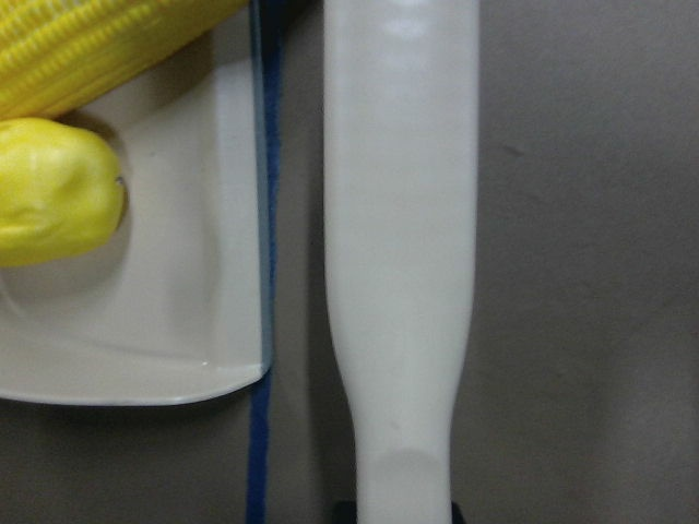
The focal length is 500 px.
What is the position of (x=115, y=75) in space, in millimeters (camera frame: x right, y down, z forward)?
(-102, -80, 219)

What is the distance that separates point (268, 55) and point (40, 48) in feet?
0.299

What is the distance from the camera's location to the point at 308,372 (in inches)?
9.08

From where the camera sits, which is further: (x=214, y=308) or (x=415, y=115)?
(x=214, y=308)

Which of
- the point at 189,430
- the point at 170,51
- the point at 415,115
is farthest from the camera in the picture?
the point at 189,430

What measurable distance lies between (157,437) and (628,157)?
0.809 ft

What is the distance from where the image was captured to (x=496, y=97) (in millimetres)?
211

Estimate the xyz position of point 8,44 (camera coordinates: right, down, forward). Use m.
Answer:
(-0.136, -0.086, 0.199)

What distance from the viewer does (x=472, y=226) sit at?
0.129 m

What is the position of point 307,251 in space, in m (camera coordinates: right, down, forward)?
(-0.020, -0.004, 0.229)

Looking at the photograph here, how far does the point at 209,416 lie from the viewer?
0.793 feet

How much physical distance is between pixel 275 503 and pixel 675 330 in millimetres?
188

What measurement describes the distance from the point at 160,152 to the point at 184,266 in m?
0.055

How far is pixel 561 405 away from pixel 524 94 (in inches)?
5.11

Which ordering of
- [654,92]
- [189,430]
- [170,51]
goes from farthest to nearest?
[189,430] → [170,51] → [654,92]

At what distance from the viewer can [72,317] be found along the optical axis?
25.0 centimetres

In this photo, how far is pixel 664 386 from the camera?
201 millimetres

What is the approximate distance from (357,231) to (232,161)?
126 millimetres

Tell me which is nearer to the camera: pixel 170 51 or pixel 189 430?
pixel 170 51

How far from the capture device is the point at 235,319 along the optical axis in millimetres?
234

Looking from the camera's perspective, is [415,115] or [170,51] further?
[170,51]

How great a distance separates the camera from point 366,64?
0.125 m

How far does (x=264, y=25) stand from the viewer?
22.9 centimetres
